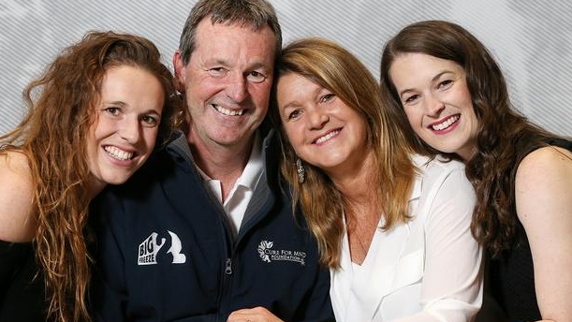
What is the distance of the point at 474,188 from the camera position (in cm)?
230

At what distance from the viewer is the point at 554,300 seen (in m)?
2.03

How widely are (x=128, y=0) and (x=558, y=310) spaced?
2186 mm

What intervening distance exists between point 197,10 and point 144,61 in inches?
12.2

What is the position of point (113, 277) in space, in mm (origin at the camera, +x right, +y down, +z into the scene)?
(-504, 341, 2405)

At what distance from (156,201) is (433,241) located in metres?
0.83

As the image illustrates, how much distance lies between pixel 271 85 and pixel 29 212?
2.80 ft

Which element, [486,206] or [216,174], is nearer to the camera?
[486,206]

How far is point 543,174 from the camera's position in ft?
6.64

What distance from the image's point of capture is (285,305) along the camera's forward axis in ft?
8.26

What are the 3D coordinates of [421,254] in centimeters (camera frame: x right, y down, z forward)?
(38, 26, 231)

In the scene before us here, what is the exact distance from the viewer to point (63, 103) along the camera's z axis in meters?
2.26

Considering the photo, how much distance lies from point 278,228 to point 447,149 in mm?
589

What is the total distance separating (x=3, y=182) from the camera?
2096 millimetres

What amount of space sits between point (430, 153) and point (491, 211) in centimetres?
36

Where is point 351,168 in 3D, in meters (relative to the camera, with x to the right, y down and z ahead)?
(0.20, 0.02, 2.55)

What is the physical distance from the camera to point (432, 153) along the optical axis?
8.21 ft

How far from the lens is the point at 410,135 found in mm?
2540

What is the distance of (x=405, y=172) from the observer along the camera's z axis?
244 centimetres
